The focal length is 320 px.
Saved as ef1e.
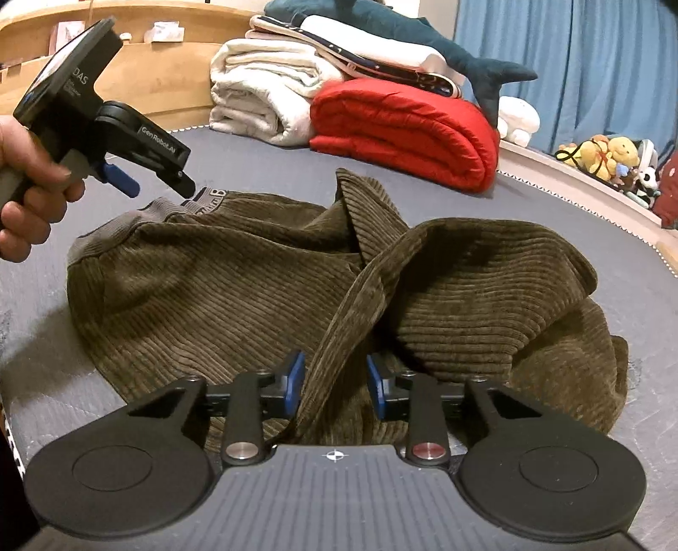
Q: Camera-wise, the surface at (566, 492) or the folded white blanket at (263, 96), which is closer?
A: surface at (566, 492)
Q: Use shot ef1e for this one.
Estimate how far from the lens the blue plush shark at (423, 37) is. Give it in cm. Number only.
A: 77.1
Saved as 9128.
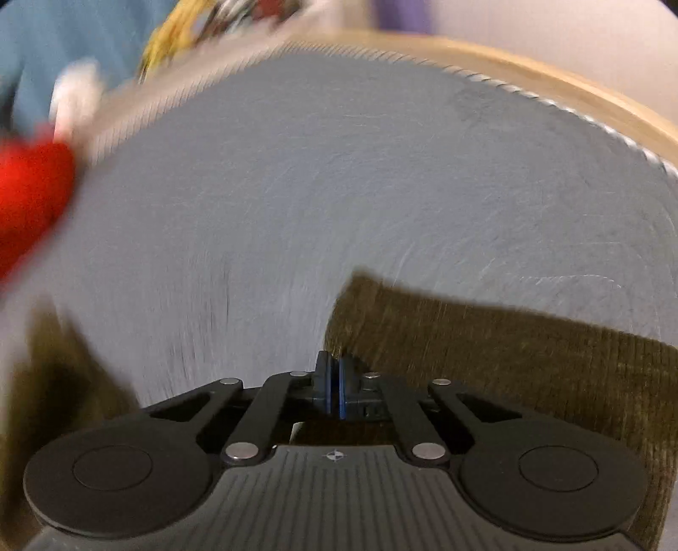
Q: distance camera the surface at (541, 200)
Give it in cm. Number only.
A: 21.2
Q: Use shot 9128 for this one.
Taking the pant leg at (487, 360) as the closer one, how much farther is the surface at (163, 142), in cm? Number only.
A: 45.8
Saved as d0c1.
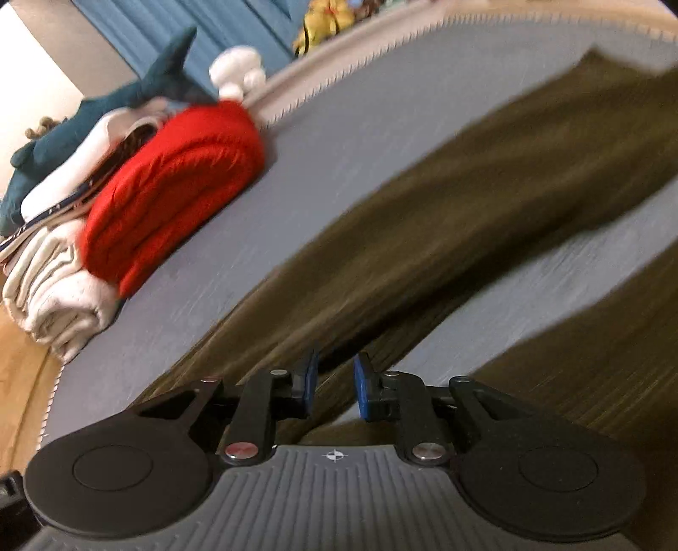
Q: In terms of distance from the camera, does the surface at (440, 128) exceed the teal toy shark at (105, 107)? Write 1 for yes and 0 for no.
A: 0
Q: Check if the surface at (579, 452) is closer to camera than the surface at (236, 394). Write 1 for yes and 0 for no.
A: 1
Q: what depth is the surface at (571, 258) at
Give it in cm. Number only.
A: 14.5
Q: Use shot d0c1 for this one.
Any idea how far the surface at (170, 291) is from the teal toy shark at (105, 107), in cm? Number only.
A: 62.0
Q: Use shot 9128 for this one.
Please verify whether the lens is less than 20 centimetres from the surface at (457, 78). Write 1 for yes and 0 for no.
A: 0
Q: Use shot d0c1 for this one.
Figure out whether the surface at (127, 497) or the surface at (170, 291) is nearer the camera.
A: surface at (127, 497)
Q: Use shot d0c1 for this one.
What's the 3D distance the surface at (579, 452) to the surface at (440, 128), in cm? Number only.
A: 35.9
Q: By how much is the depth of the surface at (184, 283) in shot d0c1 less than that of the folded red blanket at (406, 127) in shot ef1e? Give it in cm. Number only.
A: 23.7
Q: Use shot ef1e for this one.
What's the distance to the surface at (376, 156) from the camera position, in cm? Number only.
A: 85.4
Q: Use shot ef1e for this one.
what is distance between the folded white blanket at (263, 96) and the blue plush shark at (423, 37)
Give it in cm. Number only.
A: 57.4
